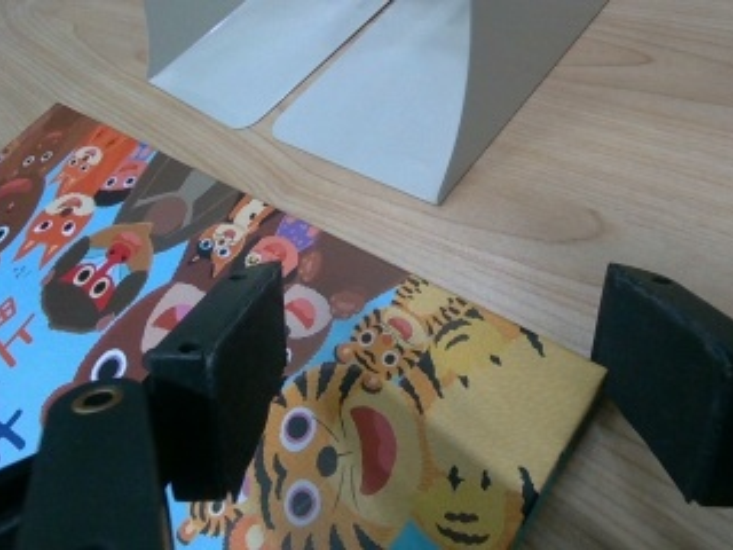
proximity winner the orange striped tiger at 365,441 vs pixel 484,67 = the orange striped tiger at 365,441
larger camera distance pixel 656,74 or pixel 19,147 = pixel 19,147
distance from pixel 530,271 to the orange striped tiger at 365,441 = 0.058m
